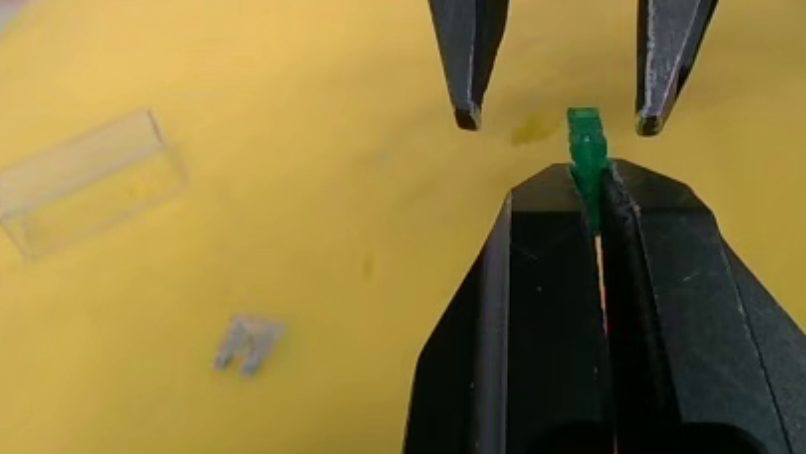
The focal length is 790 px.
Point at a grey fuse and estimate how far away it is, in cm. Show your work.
Position in the image: (243, 343)
Edges: (239, 368), (260, 318)
Apparent size = √((260 − 239)² + (368 − 318)²) = 54 px
Physical size ≈ 1.7 cm
Depth = focal length × physical size ÷ apparent size = 790 × 1.7 ÷ 54 = 24.9 cm
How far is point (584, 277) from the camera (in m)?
0.071
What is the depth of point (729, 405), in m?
0.061
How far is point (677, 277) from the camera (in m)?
0.071
